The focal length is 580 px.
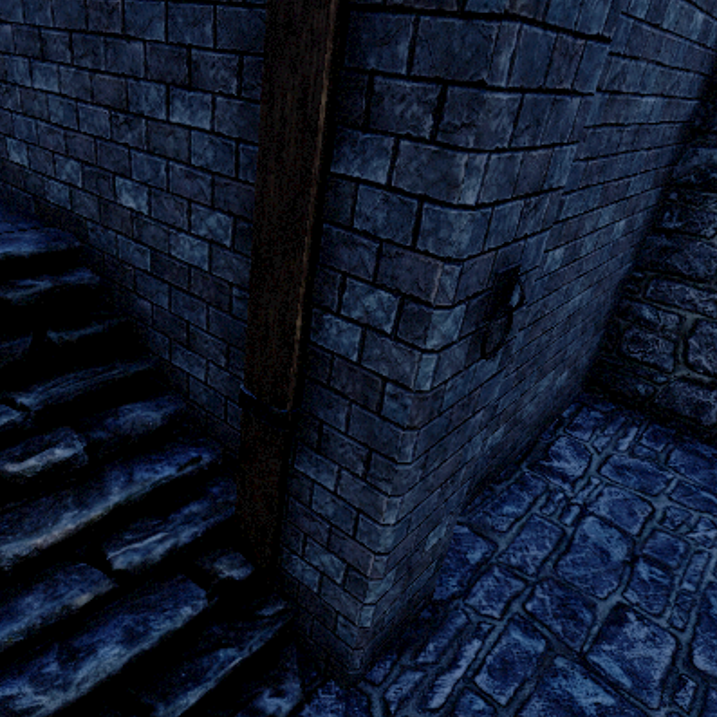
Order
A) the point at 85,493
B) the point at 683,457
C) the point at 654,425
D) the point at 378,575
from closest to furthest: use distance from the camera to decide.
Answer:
the point at 378,575
the point at 85,493
the point at 683,457
the point at 654,425

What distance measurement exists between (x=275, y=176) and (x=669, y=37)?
328cm

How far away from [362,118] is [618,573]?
404cm

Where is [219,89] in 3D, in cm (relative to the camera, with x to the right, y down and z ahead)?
(-70, -132, 285)

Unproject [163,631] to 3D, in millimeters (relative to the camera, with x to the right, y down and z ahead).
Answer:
(-1035, 1443, 2886)

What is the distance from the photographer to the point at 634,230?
5.86m

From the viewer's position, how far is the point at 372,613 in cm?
306

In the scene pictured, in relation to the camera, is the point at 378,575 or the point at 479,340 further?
the point at 378,575

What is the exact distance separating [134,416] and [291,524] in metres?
1.24

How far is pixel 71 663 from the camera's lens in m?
2.58

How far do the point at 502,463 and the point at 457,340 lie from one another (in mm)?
3261

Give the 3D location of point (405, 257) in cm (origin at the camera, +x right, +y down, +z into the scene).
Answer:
(17, -38, 227)

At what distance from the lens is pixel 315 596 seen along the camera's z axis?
3.25 metres

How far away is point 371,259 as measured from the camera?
2.36 meters

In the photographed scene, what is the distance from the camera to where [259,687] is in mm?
3126

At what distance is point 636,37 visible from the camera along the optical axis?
12.1 ft

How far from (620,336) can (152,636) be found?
19.5 feet

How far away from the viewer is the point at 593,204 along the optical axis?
4.39 metres

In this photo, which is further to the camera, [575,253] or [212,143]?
[575,253]

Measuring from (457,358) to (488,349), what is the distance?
343 millimetres

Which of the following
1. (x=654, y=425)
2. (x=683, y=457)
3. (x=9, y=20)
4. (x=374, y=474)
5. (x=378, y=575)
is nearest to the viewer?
(x=374, y=474)

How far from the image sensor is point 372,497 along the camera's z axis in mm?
2741
